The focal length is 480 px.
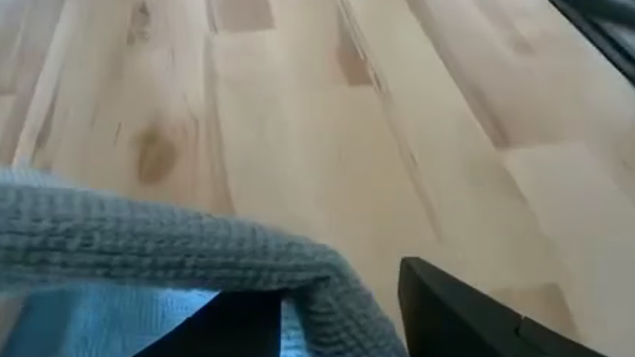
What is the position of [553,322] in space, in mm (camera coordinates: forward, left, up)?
(165, -82, -50)

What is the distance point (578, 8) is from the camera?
1.022 ft

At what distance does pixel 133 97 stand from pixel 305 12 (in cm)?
12.4

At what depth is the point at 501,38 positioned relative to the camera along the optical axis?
0.944 ft

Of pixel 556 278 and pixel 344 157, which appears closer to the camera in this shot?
pixel 556 278

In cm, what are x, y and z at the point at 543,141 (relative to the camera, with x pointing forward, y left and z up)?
(22.8, -10.6, 1.7)

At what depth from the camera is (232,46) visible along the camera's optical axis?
0.277 meters

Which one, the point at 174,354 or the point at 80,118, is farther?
the point at 80,118

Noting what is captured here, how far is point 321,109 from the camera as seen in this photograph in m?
0.240

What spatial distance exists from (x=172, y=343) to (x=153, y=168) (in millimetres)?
157

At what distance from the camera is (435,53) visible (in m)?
0.275

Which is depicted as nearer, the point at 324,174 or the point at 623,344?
the point at 623,344

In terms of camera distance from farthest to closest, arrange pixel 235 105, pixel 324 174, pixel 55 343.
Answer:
pixel 235 105 > pixel 324 174 > pixel 55 343

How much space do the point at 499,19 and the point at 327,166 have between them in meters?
0.170

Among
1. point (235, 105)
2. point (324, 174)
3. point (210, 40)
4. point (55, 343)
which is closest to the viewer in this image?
point (55, 343)

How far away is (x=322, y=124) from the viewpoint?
0.233 meters

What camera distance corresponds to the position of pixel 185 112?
0.236m

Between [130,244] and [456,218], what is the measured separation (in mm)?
152

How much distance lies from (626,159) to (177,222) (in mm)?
221

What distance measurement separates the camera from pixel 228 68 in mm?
262

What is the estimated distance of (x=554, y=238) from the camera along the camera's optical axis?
0.622ft

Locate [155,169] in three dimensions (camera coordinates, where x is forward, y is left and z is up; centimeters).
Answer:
(20.9, 7.2, 0.4)

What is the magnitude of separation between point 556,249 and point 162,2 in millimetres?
270
